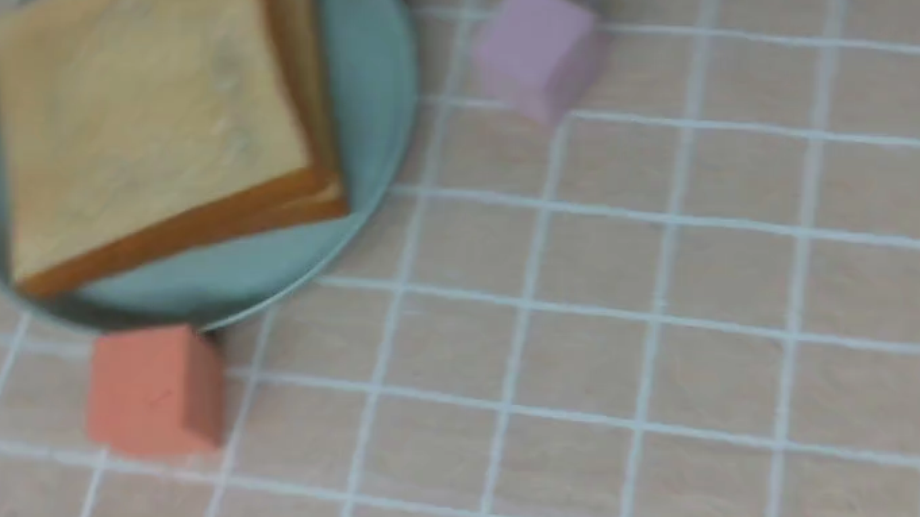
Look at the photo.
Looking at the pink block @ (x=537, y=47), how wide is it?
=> around 45 millimetres
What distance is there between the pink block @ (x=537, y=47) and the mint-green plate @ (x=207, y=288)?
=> around 155 millimetres
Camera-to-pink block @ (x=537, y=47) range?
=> around 447 millimetres
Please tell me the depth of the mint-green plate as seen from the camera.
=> around 468 millimetres
